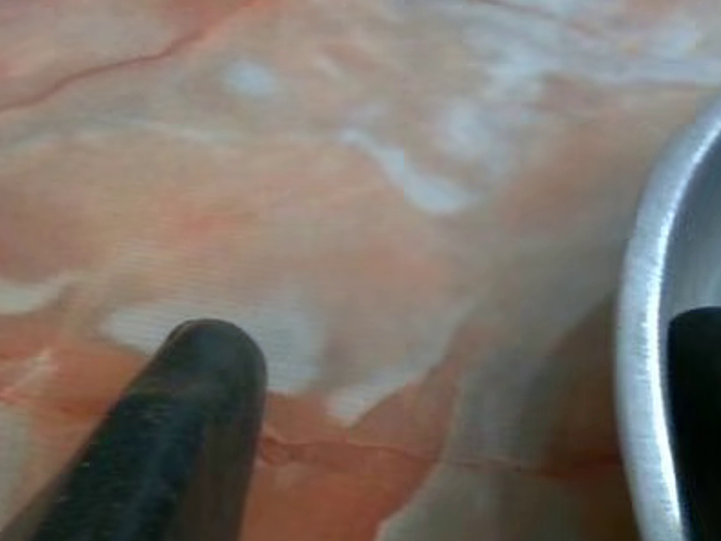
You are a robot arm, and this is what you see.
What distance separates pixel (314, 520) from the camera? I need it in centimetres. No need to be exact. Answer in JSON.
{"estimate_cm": 10}
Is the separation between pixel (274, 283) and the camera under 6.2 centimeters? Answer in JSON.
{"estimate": false}
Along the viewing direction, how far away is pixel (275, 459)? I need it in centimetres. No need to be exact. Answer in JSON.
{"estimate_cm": 11}
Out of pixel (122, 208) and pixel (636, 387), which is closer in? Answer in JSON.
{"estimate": "pixel (636, 387)"}
